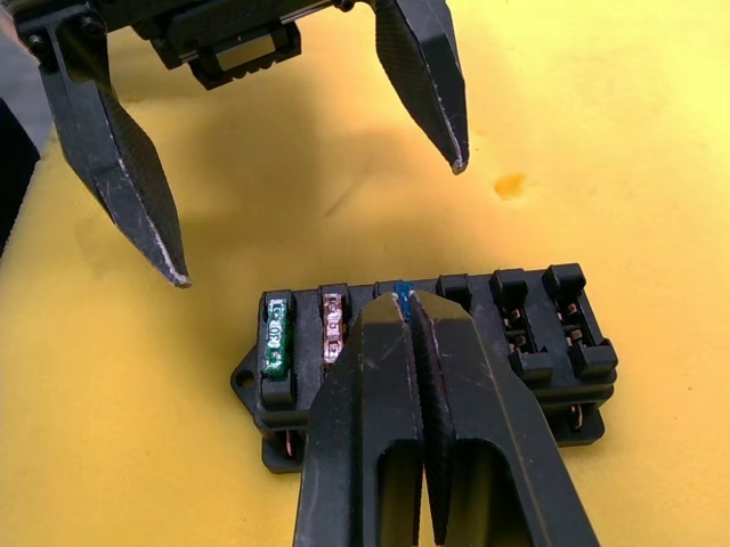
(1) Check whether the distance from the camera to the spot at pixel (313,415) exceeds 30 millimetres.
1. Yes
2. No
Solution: 1
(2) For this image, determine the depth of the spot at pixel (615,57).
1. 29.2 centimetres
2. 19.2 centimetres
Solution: 2
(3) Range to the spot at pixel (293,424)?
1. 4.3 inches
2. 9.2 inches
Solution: 1
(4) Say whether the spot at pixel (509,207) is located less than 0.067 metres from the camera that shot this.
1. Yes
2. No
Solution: 2
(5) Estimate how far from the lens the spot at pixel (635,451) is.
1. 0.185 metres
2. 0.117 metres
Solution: 2
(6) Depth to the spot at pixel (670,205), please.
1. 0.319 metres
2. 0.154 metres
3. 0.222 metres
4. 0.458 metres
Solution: 2
